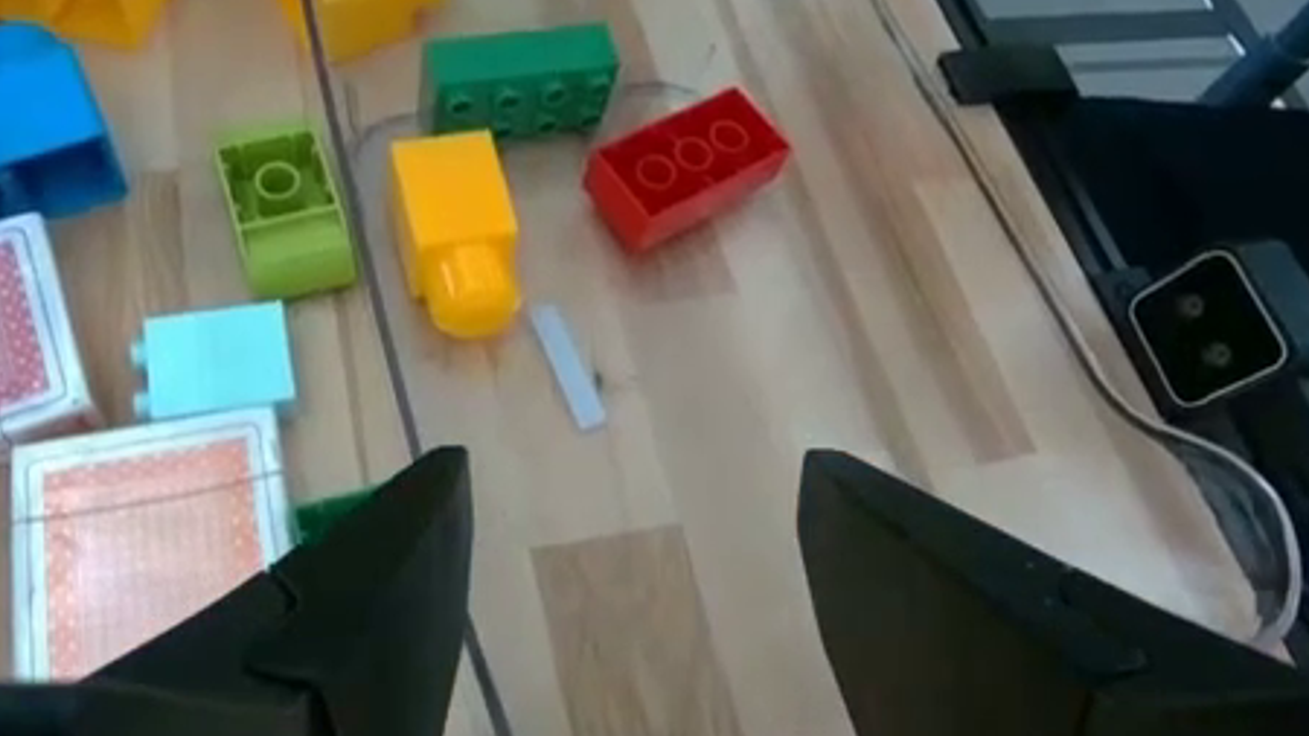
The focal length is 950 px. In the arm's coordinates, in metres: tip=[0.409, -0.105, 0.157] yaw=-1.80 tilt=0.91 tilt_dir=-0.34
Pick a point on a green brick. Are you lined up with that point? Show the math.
Green brick: pixel (519, 82)
Spot straight below the gripper: (517, 726)
Gap right in the picture ≈ -0.008 m
Gap up in the picture ≈ 0.189 m
Picture right, in the arm's axes = (cos(yaw), sin(yaw)) = (cos(-1.80), sin(-1.80)) = (-0.227, -0.974)
Picture up, in the arm's axes = (-sin(yaw), cos(yaw)) = (0.974, -0.227)
Move = gap right * picture right + gap up * picture up = -0.008 * (-0.227, -0.974) + 0.189 * (0.974, -0.227) = (0.186, -0.035) m
New position = tip + move = (0.409, -0.105) + (0.186, -0.035) = (0.595, -0.140) m
Length of the move = sqrt(0.186^2 + (-0.035)^2) = 0.189 m
Lined up (within 0.02 m)? 0.189 >= 0.02, so no
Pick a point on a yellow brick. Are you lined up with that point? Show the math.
Yellow brick: pixel (461, 228)
Spot straight below the gripper: (517, 726)
Gap right in the picture ≈ -0.024 m
Gap up in the picture ≈ 0.129 m
Picture right, in the arm's axes = (cos(yaw), sin(yaw)) = (cos(-1.80), sin(-1.80)) = (-0.227, -0.974)
Picture up, in the arm's axes = (-sin(yaw), cos(yaw)) = (0.974, -0.227)
Move = gap right * picture right + gap up * picture up = -0.024 * (-0.227, -0.974) + 0.129 * (0.974, -0.227) = (0.131, -0.006) m
New position = tip + move = (0.409, -0.105) + (0.131, -0.006) = (0.540, -0.111) m
Length of the move = sqrt(0.131^2 + (-0.006)^2) = 0.131 m
Lined up (within 0.02 m)? 0.131 >= 0.02, so no
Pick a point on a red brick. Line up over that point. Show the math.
Red brick: pixel (687, 170)
Spot straight below the gripper: (517, 726)
Gap right in the picture ≈ 0.050 m
Gap up in the picture ≈ 0.169 m
Picture right, in the arm's axes = (cos(yaw), sin(yaw)) = (cos(-1.80), sin(-1.80)) = (-0.227, -0.974)
Picture up, in the arm's axes = (-sin(yaw), cos(yaw)) = (0.974, -0.227)
Move = gap right * picture right + gap up * picture up = 0.050 * (-0.227, -0.974) + 0.169 * (0.974, -0.227) = (0.153, -0.087) m
New position = tip + move = (0.409, -0.105) + (0.153, -0.087) = (0.562, -0.192) m
Length of the move = sqrt(0.153^2 + (-0.087)^2) = 0.176 m
Already lined up (within 0.02 m)? 0.176 >= 0.02, so no
